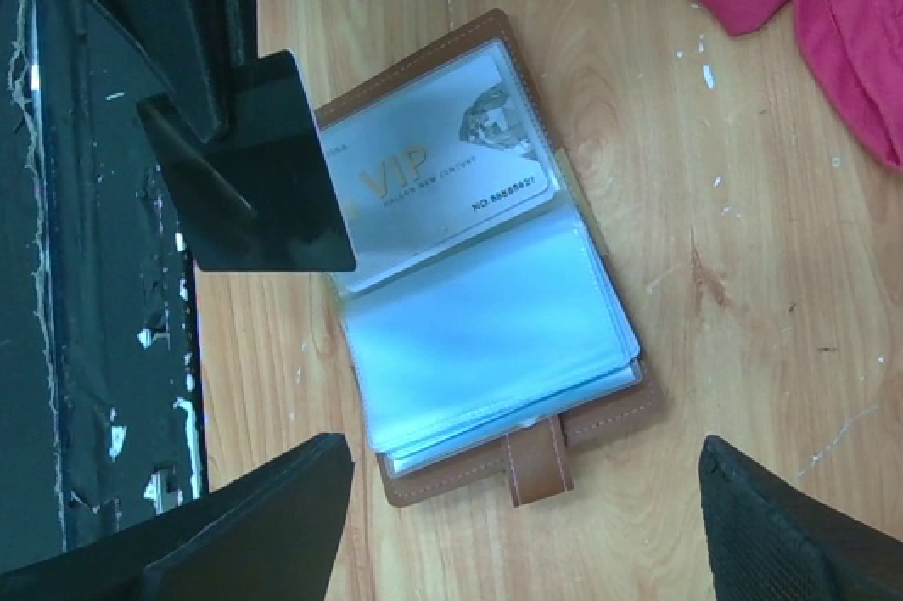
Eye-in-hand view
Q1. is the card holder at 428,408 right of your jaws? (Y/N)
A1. N.

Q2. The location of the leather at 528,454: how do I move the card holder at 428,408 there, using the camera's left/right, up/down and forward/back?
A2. Right 1.4 inches / down 0.6 inches / back 0.3 inches.

